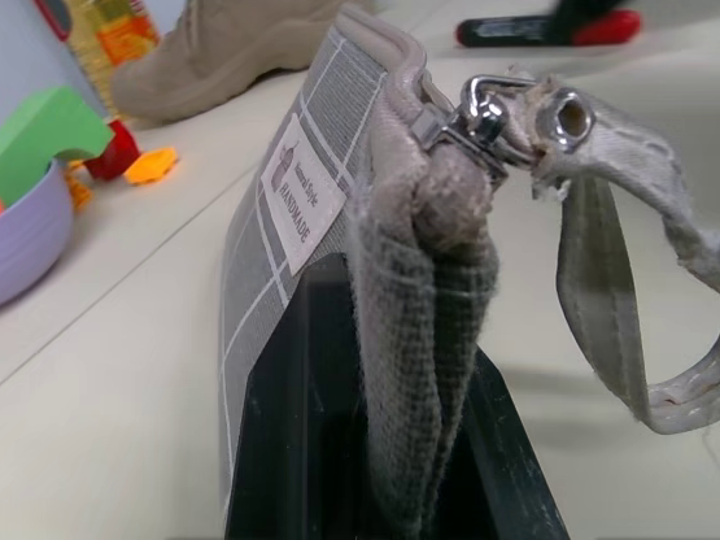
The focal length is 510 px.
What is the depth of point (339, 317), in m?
0.069
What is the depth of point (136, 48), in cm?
55.5
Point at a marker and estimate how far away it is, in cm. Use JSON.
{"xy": [616, 26], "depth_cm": 28.8}
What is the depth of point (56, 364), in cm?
24.0
